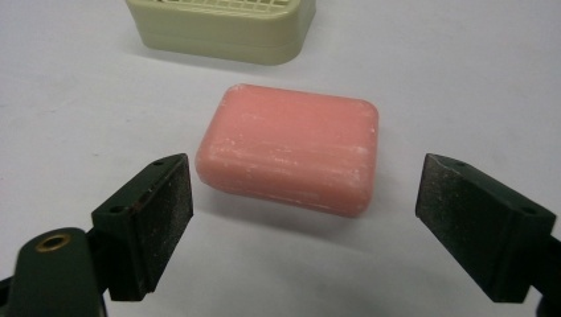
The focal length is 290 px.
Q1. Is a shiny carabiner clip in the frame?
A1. no

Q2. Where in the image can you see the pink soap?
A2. (x=289, y=147)

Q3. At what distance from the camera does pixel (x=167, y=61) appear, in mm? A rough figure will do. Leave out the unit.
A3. 200

